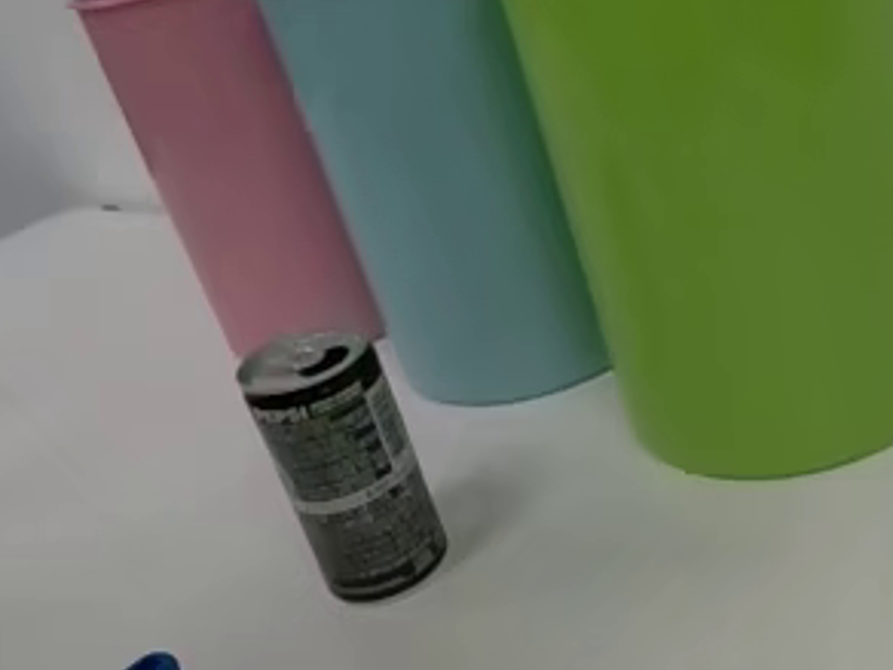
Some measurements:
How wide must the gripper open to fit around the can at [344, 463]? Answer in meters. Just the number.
0.050
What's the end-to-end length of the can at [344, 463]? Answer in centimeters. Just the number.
10.9
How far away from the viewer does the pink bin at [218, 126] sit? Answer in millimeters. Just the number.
633
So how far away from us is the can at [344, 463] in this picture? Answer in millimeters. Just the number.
453
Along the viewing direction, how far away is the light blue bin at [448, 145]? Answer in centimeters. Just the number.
53.8
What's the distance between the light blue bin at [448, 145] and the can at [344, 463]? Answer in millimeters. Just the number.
160
